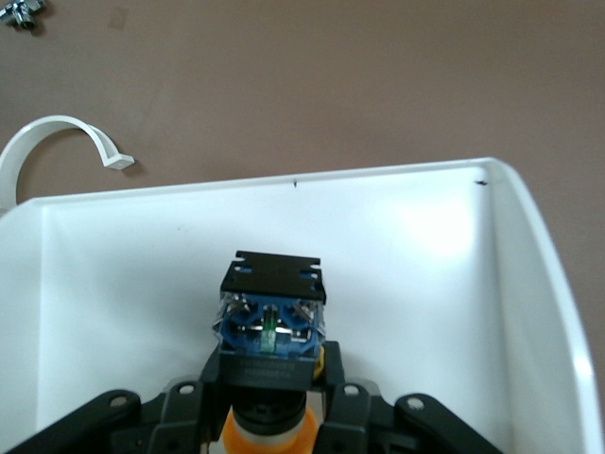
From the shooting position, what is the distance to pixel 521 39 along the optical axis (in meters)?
0.382

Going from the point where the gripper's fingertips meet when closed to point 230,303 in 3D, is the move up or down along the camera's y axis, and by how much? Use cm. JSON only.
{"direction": "up", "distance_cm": 3.5}

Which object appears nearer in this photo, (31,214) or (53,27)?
(31,214)

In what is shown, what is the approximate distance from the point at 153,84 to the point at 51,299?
1.070ft

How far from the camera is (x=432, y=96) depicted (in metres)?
0.393

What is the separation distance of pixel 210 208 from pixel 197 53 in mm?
329

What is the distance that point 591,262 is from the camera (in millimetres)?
352

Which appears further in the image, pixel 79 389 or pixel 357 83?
pixel 357 83

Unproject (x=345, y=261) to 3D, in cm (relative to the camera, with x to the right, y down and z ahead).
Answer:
(2.2, 1.8, 19.5)

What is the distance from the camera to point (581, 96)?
36.7 centimetres

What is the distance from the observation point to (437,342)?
190 mm

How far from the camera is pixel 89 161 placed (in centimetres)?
45.8

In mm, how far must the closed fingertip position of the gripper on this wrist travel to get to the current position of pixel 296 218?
72

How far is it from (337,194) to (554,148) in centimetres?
30.1

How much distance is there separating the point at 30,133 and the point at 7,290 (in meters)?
0.351

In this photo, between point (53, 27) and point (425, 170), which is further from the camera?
point (53, 27)

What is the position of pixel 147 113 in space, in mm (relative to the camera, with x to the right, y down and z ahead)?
(-194, -142, 450)

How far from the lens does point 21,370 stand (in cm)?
20.6

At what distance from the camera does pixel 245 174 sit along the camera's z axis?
422 millimetres

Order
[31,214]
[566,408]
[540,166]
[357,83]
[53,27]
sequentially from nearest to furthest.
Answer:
1. [566,408]
2. [31,214]
3. [540,166]
4. [357,83]
5. [53,27]

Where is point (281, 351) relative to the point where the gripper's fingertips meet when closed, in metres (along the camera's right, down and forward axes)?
(0.003, -0.019, -0.044)

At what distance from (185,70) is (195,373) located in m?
0.376

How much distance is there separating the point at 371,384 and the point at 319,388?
0.076 feet

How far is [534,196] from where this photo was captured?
36.7cm

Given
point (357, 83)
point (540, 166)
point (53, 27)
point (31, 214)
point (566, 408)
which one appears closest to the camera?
point (566, 408)

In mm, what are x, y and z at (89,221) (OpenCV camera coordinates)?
(-124, -4, 210)

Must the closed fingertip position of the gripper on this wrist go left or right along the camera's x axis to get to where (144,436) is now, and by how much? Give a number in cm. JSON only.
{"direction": "left", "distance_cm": 3.5}
